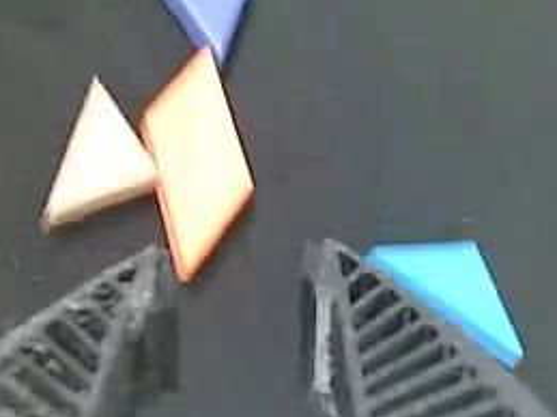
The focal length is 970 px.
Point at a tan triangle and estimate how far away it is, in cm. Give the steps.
Pixel: (106, 166)
Opposite edges: (64, 151), (151, 184)
Size in pixels = √((151 − 64)² + (184 − 151)²) = 93 px
True size ≈ 2.5 cm
Distance = focal length × true size / size in pixels = 970 × 2.5 / 93 = 26.1 cm
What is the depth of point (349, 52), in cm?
33.6
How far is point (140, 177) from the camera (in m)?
0.27
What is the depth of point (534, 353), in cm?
28.3
